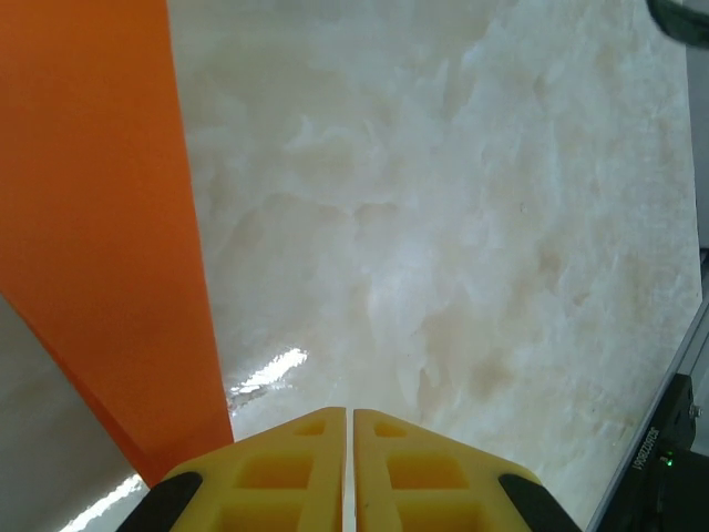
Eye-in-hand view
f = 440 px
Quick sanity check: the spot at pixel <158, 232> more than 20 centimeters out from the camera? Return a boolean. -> false
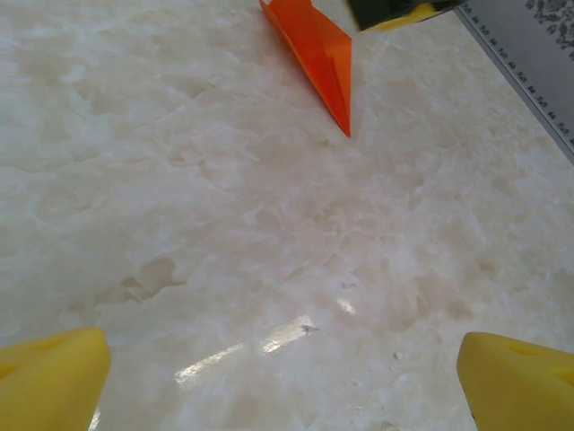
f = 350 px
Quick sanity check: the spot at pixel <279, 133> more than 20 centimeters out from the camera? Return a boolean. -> true
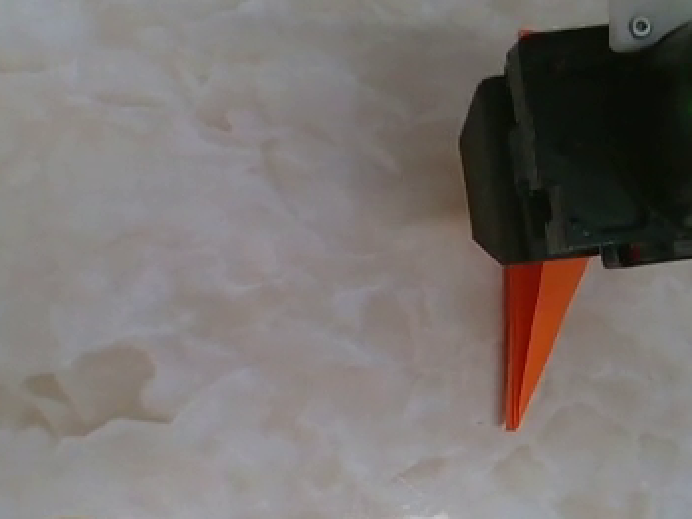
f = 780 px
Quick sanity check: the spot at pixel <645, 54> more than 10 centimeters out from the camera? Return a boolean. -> true
